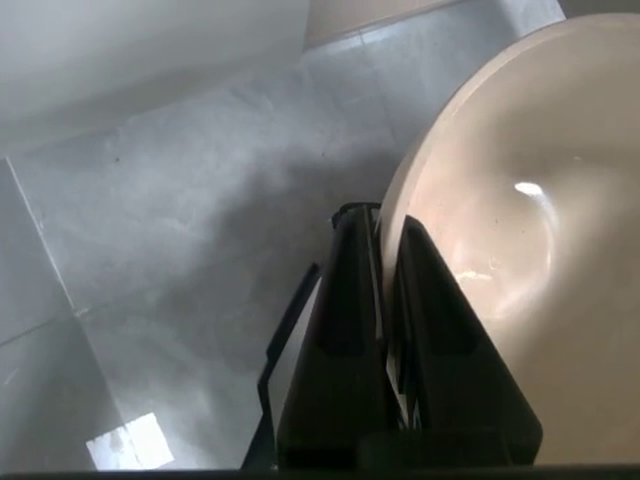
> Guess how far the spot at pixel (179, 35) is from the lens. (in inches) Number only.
14.1
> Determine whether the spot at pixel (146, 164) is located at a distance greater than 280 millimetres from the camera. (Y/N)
Y.
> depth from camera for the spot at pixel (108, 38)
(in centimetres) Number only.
32.4
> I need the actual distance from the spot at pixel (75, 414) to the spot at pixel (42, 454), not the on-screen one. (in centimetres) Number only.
8.8
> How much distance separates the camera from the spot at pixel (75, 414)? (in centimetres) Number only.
59.9
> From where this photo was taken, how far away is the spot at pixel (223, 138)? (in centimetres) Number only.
66.3
